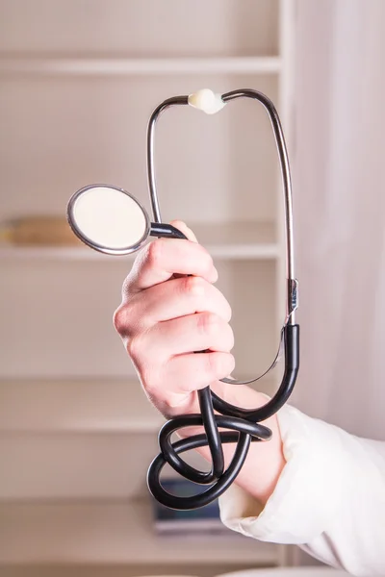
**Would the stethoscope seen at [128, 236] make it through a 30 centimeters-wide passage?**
yes

